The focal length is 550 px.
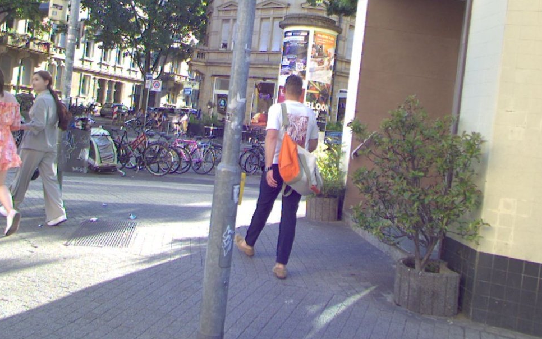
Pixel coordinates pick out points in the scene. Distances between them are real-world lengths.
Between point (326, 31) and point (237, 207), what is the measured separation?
703cm

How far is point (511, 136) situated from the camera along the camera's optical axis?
420 cm

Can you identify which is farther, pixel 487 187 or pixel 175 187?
pixel 175 187

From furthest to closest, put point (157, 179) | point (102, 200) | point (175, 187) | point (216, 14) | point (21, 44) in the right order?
point (21, 44) → point (216, 14) → point (157, 179) → point (175, 187) → point (102, 200)

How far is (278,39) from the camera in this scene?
112 feet

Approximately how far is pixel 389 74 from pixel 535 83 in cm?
353

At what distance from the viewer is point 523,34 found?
13.6 ft

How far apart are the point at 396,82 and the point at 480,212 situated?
360cm

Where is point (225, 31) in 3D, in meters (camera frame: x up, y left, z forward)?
(9.00, 3.16, 36.96)

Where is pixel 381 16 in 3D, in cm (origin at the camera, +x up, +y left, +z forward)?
(200, -149, 749)

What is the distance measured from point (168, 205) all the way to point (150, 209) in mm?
498

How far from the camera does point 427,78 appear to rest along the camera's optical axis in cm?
766

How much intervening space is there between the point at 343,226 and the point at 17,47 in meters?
40.0

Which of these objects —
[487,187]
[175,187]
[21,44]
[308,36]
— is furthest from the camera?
[21,44]

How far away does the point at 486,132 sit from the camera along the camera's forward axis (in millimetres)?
4349

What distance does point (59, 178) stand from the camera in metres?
6.32

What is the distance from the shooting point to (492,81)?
4.32 m

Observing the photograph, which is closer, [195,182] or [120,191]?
[120,191]

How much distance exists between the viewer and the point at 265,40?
114ft

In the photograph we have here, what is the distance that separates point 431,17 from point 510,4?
3572 millimetres

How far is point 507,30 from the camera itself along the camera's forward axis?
417cm

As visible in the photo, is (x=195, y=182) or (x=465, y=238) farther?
(x=195, y=182)

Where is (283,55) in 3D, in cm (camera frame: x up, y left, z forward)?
(675, -72, 3365)
